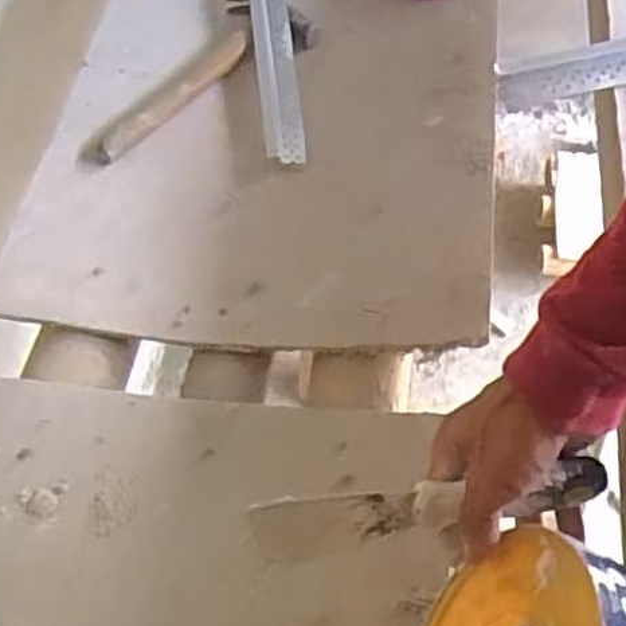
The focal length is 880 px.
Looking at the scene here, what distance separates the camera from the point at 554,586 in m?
0.44

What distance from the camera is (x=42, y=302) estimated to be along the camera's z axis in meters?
0.75

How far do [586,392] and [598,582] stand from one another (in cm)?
8.7

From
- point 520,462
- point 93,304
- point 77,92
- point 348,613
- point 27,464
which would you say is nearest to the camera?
point 520,462

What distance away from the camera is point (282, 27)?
92.0cm

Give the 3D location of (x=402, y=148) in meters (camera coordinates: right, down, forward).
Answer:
(0.087, -0.161, 0.843)

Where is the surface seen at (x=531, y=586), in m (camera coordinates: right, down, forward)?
(0.113, 0.140, 0.459)

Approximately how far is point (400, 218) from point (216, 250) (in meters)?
0.17

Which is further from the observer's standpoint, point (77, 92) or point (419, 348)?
point (77, 92)

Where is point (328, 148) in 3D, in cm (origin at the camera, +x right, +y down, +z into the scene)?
(1.5, -16.0, 84.0)

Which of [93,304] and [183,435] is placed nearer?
[183,435]

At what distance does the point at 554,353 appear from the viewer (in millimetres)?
424

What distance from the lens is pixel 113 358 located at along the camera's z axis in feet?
2.48

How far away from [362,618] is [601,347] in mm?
294

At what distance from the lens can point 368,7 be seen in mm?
950

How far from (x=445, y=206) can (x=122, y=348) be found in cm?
31.2

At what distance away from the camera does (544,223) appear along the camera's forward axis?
2.47 metres

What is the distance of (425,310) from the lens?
2.398 feet

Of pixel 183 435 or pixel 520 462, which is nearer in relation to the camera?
pixel 520 462

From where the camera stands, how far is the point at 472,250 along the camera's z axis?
2.521ft

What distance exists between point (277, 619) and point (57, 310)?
310 mm

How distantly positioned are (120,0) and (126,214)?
0.32 meters

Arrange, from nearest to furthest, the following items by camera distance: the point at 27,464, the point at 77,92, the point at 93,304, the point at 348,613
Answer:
the point at 348,613, the point at 27,464, the point at 93,304, the point at 77,92
